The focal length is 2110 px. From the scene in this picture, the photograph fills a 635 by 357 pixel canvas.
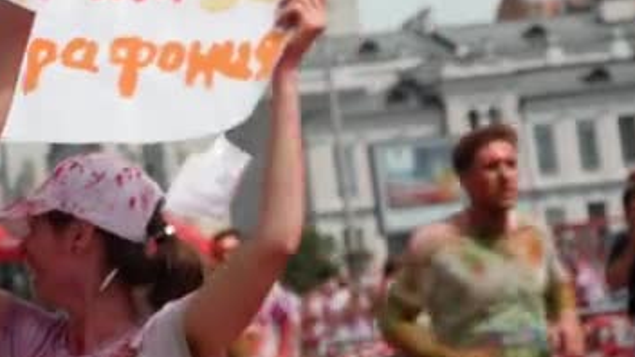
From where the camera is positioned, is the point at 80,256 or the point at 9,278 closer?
the point at 80,256

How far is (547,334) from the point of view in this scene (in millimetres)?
6135

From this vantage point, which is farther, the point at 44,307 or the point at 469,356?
the point at 469,356

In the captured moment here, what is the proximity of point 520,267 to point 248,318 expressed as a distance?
9.03ft

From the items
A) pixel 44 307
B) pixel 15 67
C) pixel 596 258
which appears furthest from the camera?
pixel 596 258

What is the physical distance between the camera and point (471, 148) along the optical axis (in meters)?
6.22

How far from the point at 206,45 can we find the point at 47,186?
402 millimetres

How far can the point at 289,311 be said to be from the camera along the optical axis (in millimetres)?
10083

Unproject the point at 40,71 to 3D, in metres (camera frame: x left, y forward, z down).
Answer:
(0.50, 3.81, -0.19)

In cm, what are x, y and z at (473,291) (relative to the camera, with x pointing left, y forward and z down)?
(-45, 609, 32)

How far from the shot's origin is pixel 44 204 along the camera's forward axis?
394 centimetres

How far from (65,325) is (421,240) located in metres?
2.44

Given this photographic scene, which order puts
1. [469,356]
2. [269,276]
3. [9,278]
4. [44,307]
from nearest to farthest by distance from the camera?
[269,276], [44,307], [469,356], [9,278]

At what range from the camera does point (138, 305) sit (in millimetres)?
4035

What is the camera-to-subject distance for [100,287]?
13.0ft

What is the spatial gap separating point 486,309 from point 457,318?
96 millimetres

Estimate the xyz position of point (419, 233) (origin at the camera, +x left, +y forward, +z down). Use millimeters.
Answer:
(-306, 6348, 165)

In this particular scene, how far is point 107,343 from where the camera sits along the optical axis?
3.87 metres

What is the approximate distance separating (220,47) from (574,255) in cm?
2786

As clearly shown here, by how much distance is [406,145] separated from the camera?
4721cm

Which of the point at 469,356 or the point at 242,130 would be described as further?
the point at 469,356

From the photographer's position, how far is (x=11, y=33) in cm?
269

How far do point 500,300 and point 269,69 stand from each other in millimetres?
2301
